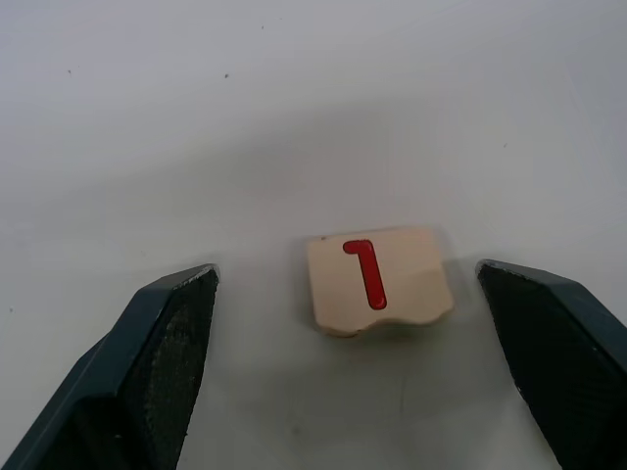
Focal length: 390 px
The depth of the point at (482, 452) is 8.8 centimetres.
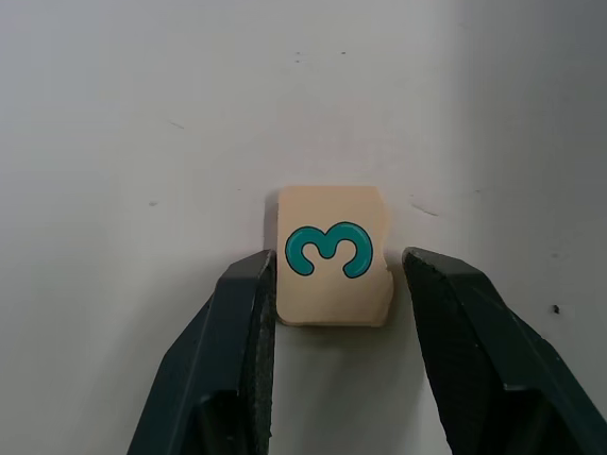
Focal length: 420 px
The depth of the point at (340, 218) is 10.1 centimetres.
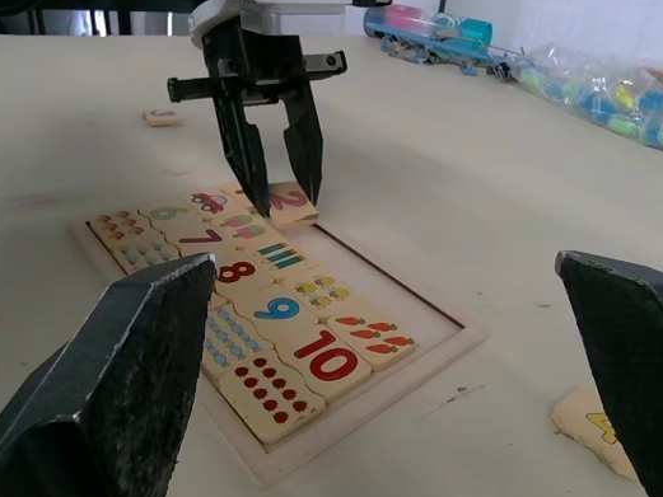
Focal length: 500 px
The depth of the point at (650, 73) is 57.0 centimetres.
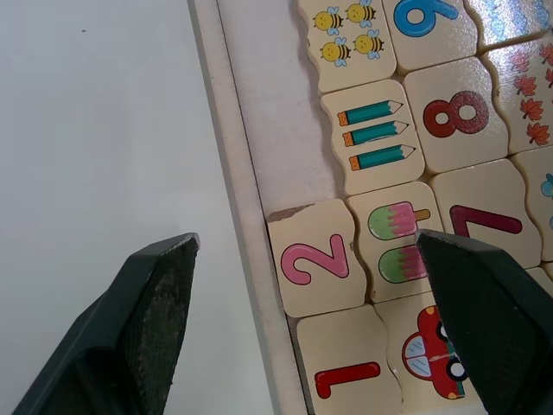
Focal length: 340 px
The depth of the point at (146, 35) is 13.2 centimetres.
